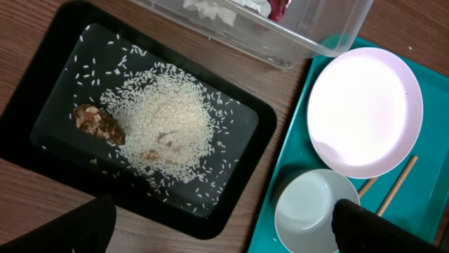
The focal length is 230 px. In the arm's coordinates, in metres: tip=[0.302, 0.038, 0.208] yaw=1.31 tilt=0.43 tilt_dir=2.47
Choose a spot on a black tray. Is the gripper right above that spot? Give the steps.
Black tray: at (36, 125)
Spot straight below the gripper: (195, 142)
Gap right in the picture: about -0.189 m
Gap up in the picture: about 0.021 m
Picture right, in the arm's axes = (cos(yaw), sin(yaw)) = (cos(1.31), sin(1.31)) = (0.258, 0.966)
Picture up, in the arm's axes = (-sin(yaw), cos(yaw)) = (-0.966, 0.258)
Move = gap right * picture right + gap up * picture up = -0.189 * (0.258, 0.966) + 0.021 * (-0.966, 0.258) = (-0.069, -0.177) m
Target = tip + move = (0.302, 0.038) + (-0.069, -0.177) = (0.233, -0.139) m
Distance to move = sqrt((-0.069)^2 + (-0.177)^2) = 0.190 m
Lined up (within 0.02 m)? 0.190 >= 0.02, so no
